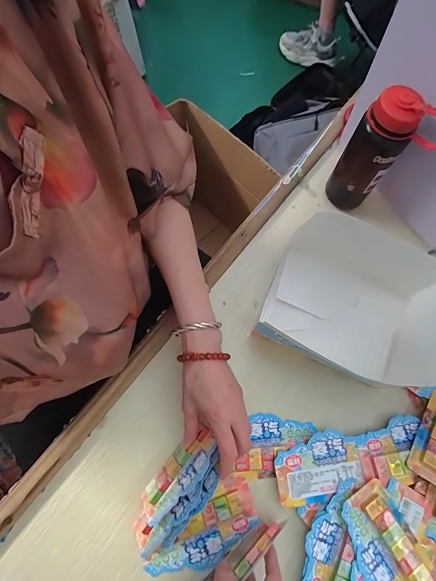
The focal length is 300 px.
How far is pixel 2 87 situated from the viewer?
0.570 feet

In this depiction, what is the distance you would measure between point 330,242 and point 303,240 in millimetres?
38

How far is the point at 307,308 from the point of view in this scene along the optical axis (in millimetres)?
432

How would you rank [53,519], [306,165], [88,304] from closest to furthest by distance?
[88,304]
[53,519]
[306,165]

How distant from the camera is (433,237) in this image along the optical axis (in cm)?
49.0

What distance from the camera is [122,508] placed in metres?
0.360

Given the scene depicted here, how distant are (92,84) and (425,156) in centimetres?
40.9

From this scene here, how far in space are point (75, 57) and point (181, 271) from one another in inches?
7.88

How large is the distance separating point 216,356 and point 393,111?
0.347m

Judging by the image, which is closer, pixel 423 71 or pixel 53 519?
pixel 423 71

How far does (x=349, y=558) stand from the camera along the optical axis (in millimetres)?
314

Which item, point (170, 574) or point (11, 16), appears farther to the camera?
point (170, 574)

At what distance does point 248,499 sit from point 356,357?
0.766 feet

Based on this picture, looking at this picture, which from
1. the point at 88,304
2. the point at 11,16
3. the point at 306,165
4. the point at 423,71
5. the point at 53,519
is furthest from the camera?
the point at 306,165

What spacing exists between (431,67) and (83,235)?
0.354 meters

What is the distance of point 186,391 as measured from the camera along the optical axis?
33.4 centimetres

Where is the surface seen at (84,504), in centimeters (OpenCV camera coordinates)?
(-16.5, 26.6, 36.5)

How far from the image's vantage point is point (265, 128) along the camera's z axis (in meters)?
1.174

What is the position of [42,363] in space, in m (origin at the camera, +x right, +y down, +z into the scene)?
(-0.140, 0.060, 0.249)

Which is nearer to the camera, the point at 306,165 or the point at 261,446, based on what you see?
the point at 261,446

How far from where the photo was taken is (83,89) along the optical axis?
0.213 meters

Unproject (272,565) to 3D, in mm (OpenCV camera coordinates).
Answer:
(56, 283, 283)

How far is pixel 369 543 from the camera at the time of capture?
12.50 inches
